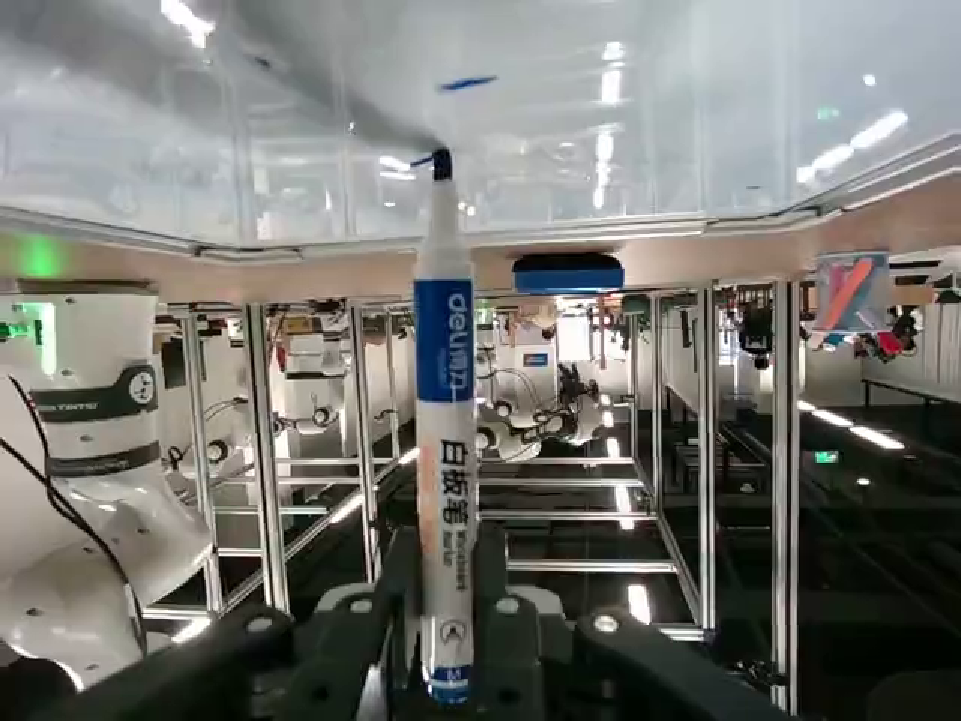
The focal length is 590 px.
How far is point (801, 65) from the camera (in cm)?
10.1
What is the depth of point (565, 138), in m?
0.140
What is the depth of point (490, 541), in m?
0.138
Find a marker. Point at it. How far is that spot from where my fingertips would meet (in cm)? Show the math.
Where the fingertips would meet: at (452, 557), depth ≈ 15.6 cm
Marker: at (445, 271), depth ≈ 12.6 cm
Ahead = object depth - fingertip depth = 12.6 - 15.6 = -3.0 cm
Right of the fingertips ≈ 0.0 cm
Down from the fingertips ≈ -7.2 cm
Total distance = sqrt(ahead^2 + right^2 + down^2) = sqrt((-3.0)^2 + 0.0^2 + (-7.2)^2) = 7.8 cm
